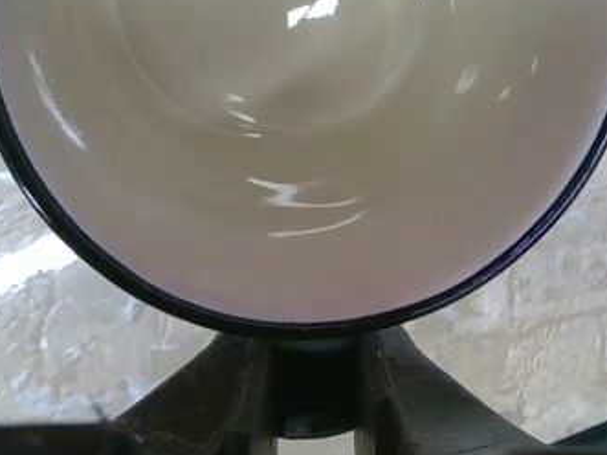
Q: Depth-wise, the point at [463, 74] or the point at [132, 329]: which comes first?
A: the point at [463, 74]
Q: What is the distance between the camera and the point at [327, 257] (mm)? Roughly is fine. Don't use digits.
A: one hundred fourteen millimetres
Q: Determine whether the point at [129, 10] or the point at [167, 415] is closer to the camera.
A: the point at [167, 415]
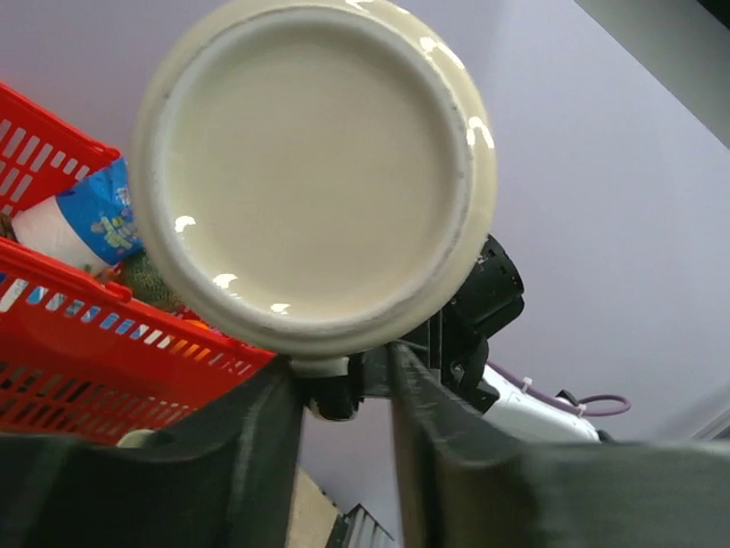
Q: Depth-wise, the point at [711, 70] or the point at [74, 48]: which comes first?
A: the point at [74, 48]
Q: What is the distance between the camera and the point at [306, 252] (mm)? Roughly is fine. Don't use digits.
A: one hundred millimetres
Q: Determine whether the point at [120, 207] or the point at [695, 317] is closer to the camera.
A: the point at [120, 207]
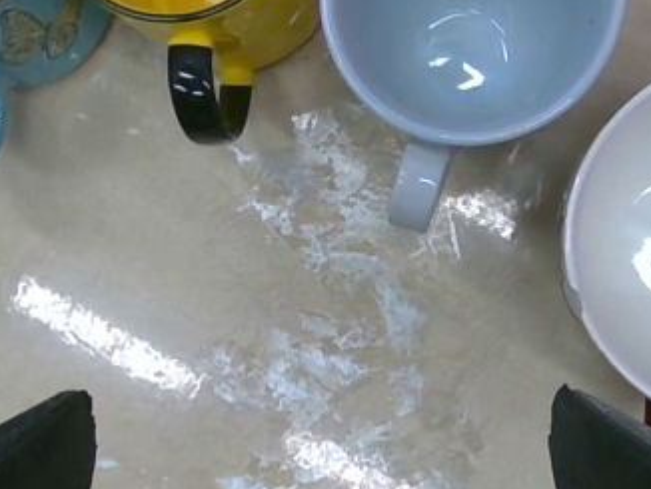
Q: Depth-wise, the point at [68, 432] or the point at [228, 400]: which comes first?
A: the point at [68, 432]
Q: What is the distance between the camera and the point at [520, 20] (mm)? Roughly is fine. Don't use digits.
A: two hundred eighty-three millimetres
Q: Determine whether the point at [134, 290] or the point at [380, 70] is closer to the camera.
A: the point at [380, 70]
